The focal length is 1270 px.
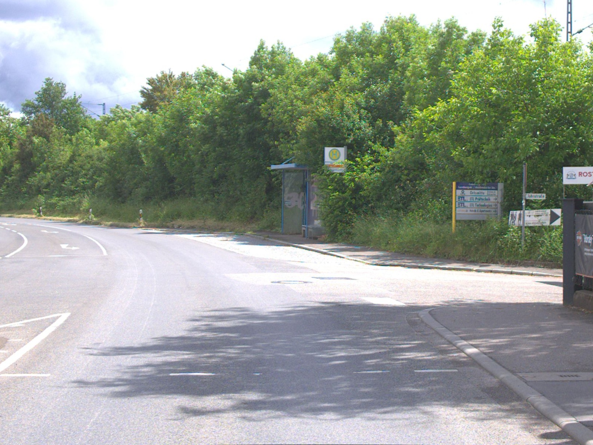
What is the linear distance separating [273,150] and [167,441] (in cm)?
5410

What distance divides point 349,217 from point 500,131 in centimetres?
985

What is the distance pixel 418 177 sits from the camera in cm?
4273

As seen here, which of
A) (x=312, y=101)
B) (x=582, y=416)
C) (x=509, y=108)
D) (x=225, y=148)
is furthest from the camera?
(x=225, y=148)

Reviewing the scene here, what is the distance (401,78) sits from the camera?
4741 cm

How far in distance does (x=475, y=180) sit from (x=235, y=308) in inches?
833

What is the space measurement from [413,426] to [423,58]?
39977mm

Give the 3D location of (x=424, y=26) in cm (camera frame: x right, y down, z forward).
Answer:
(506, -766, 4997)

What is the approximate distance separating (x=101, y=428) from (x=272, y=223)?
5162 cm

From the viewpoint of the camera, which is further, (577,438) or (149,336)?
(149,336)

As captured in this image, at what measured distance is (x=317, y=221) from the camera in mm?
52461

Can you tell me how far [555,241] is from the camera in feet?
110

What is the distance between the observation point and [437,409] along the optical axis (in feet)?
29.9

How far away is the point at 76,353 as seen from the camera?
1240cm

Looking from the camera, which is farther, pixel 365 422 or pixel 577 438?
pixel 365 422

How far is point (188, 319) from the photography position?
627 inches

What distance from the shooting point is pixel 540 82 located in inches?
1398

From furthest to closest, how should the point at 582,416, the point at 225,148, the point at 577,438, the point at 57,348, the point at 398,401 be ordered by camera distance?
the point at 225,148 > the point at 57,348 > the point at 398,401 > the point at 582,416 > the point at 577,438

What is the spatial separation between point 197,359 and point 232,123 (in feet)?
169

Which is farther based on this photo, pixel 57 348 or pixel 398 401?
pixel 57 348

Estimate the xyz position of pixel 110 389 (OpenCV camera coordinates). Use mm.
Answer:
(-1509, 1348, 10334)

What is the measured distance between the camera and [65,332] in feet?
48.5

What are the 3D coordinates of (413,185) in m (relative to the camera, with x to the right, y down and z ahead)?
(3.97, -1.26, 43.18)
